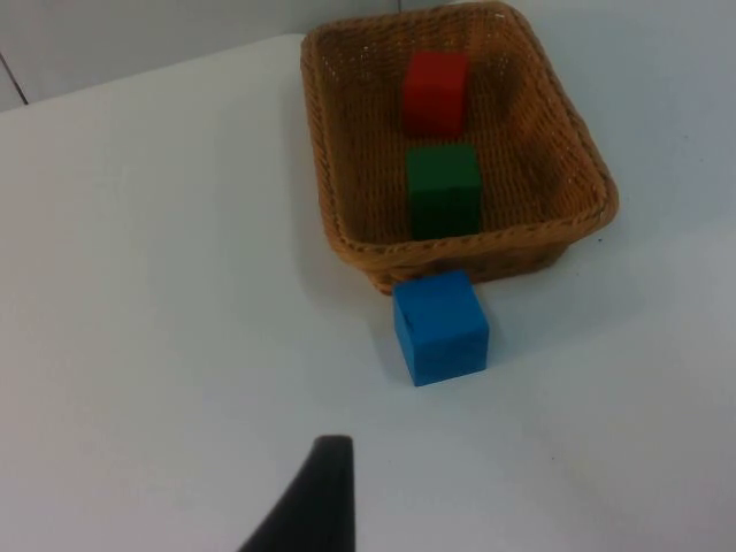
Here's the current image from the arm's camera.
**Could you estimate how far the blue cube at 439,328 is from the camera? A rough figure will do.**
That's 0.43 meters.

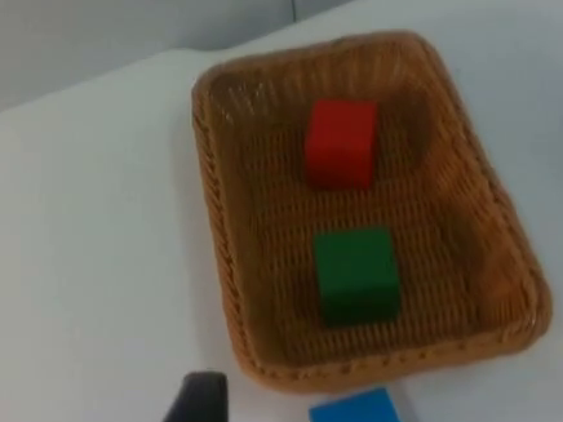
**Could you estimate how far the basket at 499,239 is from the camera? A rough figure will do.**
That's 0.52 meters.

